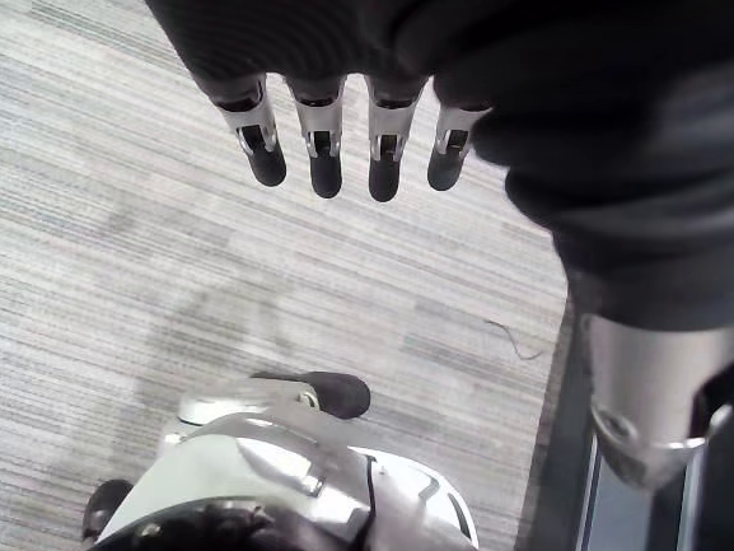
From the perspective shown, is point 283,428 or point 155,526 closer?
point 155,526

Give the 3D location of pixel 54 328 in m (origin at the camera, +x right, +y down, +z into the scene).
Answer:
(-0.418, 0.072, 0.522)

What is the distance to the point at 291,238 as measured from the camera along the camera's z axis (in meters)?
0.601

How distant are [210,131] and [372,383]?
460mm

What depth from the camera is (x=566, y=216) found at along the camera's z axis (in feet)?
0.218

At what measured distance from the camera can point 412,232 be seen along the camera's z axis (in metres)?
0.643

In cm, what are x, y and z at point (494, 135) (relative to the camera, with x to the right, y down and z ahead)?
(2.2, -2.4, 6.8)

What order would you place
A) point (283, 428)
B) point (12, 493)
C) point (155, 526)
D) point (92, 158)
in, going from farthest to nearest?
point (92, 158) → point (12, 493) → point (283, 428) → point (155, 526)

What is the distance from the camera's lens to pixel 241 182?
0.601 metres

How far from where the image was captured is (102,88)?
58.8 cm

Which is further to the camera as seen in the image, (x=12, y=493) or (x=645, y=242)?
(x=12, y=493)

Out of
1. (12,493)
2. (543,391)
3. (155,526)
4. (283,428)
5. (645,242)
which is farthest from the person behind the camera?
(543,391)

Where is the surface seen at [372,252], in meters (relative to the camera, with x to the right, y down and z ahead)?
(0.009, -0.037, 0.624)

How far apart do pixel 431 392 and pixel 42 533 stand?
542 millimetres

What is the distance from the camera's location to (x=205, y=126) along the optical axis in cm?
60.6

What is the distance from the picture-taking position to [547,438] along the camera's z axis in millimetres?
621

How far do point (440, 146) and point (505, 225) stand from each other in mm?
572

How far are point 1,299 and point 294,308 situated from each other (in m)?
0.381

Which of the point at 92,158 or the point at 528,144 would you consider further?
the point at 92,158

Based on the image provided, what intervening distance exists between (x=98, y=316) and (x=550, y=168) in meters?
0.619

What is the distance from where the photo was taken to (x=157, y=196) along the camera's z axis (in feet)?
1.885

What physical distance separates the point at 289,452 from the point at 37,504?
52.4 cm

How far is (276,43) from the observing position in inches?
3.10
